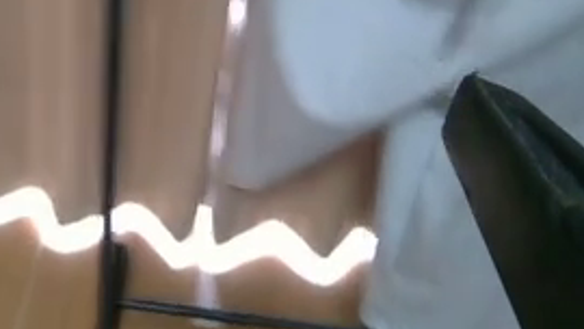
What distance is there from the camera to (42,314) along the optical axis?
1.017 m

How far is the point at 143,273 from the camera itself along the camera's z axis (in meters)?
1.105

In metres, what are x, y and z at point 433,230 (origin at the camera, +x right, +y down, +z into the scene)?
(0.124, 0.060, 0.696)

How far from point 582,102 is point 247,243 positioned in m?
0.696

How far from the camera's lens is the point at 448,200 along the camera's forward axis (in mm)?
670

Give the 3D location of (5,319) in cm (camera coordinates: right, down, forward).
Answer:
(-42.9, 23.5, 99.9)

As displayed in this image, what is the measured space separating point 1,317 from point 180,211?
332 mm

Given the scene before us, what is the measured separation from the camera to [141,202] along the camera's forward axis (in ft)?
3.798

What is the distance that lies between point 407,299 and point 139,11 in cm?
47.5

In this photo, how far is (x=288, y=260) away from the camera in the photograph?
46.07 inches

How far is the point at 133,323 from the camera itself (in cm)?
103.9

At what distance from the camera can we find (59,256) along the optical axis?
3.575 feet

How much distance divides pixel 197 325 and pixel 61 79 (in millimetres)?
423

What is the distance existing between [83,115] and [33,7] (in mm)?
187

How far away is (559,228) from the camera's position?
0.136m

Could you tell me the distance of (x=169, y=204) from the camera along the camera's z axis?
1.153 metres

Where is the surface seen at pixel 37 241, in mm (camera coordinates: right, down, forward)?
(-417, 128, 1100)
